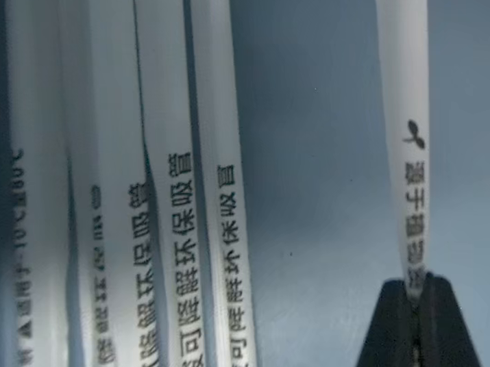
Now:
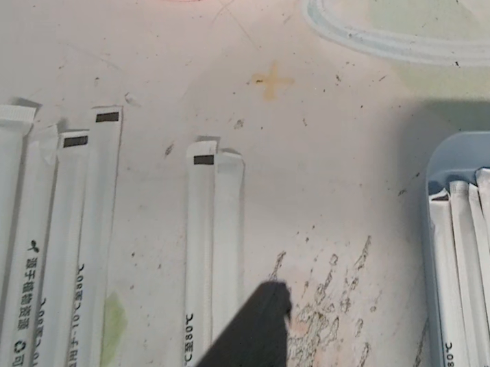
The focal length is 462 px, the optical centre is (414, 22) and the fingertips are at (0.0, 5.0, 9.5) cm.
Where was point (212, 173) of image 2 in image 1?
out of view
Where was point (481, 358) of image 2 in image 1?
[86, 172]
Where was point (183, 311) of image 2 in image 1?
out of view
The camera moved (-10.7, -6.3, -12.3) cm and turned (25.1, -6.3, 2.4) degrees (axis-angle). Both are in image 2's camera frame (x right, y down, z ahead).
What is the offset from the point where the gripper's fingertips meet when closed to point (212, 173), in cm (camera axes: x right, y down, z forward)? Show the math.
In image 1: out of view, so can't triangulate
Estimated depth: about 23.9 cm
Right of the camera: about -10.4 cm
Down from the camera: about 7.3 cm
From the fingertips = (right, down, depth) - fingertips = (-10.4, 7.3, 23.9) - (0.0, 5.0, 9.5) = (-10.4, 2.3, 14.4) cm
Is that point where the fingertips would close? no
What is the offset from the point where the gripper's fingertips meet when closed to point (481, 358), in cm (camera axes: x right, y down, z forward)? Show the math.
In image 1: (86, 172)
Lens distortion: small
Without the rotation = (86, 172) rotated by (-25.1, 6.3, -2.4) degrees = (89, 445)
Parallax in x = 89 - 481 = -392 px
Pixels from centre = 89 - 414 = -325 px
Depth = (focal length * move right - pixels from centre * move ahead) / parallax = (462 * (-10.7) - (-325) * (-12.3)) / (-392) = (-4943.4 - 3997.5) / (-392) = -8940.9 / (-392) = 22.8 cm
Right of the camera: about 3.4 cm
Down from the camera: about 15.5 cm
From the fingertips = (right, down, depth) - fingertips = (3.4, 15.5, 22.8) - (0.0, 5.0, 9.5) = (3.4, 10.5, 13.3) cm
Is that point where the fingertips would close? no
